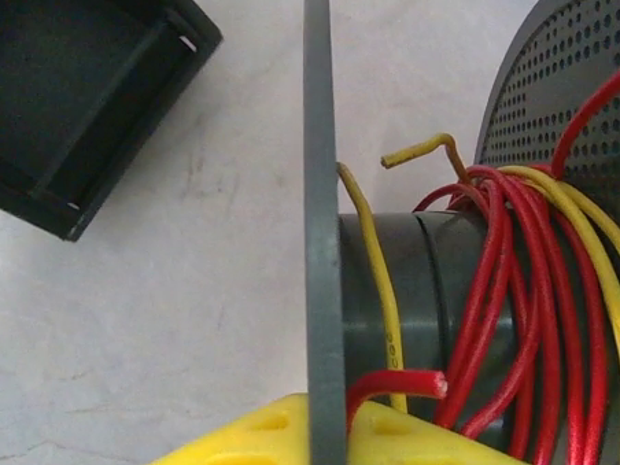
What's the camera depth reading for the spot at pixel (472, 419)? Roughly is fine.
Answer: 11 cm.
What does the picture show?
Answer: Red and yellow wires are wound around a dark grey cylindrical object, with a black tray-like object on a pale surface and yellow gripper parts at the bottom edge.
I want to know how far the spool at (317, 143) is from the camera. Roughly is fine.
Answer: 6 cm.
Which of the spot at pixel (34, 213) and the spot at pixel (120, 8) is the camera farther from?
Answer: The spot at pixel (120, 8).
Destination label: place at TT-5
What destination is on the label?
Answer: TT-5
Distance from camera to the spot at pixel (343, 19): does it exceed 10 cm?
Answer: Yes.
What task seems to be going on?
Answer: A gripper seems to be handling or reaching for wires wound on a grey spool.
